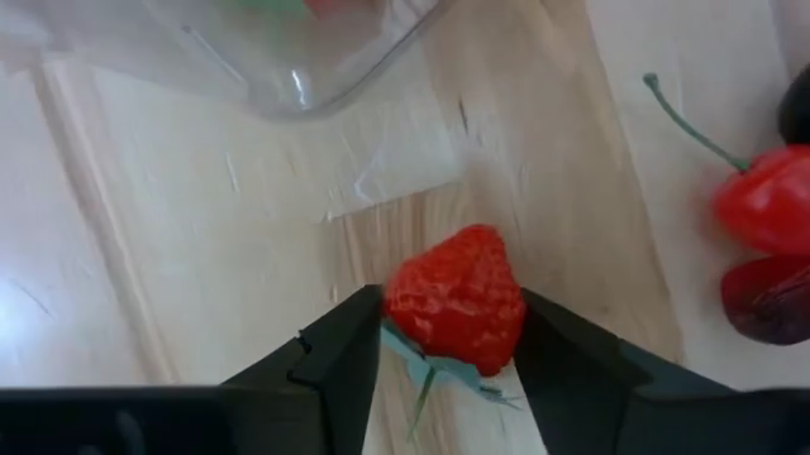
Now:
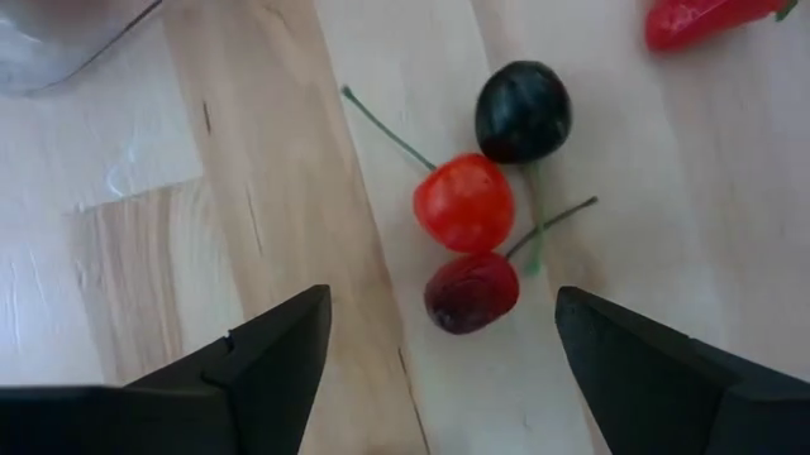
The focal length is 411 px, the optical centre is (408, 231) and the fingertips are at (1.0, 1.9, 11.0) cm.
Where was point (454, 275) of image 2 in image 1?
[785, 280]
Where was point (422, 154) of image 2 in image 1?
[721, 148]
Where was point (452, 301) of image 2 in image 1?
[781, 307]
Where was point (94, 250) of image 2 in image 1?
[344, 262]
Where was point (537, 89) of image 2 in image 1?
out of view
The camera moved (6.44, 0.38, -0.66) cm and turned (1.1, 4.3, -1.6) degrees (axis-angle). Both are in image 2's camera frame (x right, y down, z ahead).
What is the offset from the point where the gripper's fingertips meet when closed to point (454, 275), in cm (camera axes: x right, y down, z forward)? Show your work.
Match in image 1: (785, 280)
Lens distortion: small
With the camera's turn undone = (785, 280) rotated by (-1.1, -4.3, 1.6) degrees = (731, 294)
Parallax in x = 731 − 454 = 277 px
Pixels from centre = 731 − 408 = 323 px
Depth = (focal length × move right − pixels from centre × move ahead) / parallax = (411 × 6.44 − 323 × (-0.66)) / 277 = (2646.84 − (-213.18)) / 277 = 2860.02 / 277 = 10.3 cm
Right of the camera = (x − centre x) × depth / focal length = (454 − 408) × 10.3 / 411 = 1.2 cm
Down from the camera = (y − centre y) × depth / focal length = (275 − 231) × 10.3 / 411 = 1.1 cm
Offset = (right, down, depth) − fingertips = (1.2, 1.1, 10.3) − (1.0, 1.9, 11.0) = (0.2, -0.8, -0.7) cm
Would closing now pinch that exact spot? yes
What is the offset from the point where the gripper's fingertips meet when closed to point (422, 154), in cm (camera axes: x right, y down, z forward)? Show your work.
Match in image 1: (721, 148)
Lens distortion: small
With the camera's turn undone = (721, 148) rotated by (-1.1, -4.3, 1.6) degrees = (676, 168)
Parallax in x = 676 − 422 = 254 px
Pixels from centre = 676 − 408 = 268 px
Depth = (focal length × move right − pixels from centre × move ahead) / parallax = (411 × 6.44 − 268 × (-0.66)) / 254 = (2646.84 − (-176.88)) / 254 = 2823.72 / 254 = 11.1 cm
Right of the camera = (x − centre x) × depth / focal length = (422 − 408) × 11.1 / 411 = 0.4 cm
Down from the camera = (y − centre y) × depth / focal length = (154 − 231) × 11.1 / 411 = -2.1 cm
Offset = (right, down, depth) − fingertips = (0.4, -2.1, 11.1) − (1.0, 1.9, 11.0) = (-0.6, -4.0, 0.1) cm
Would closing now pinch that exact spot? no
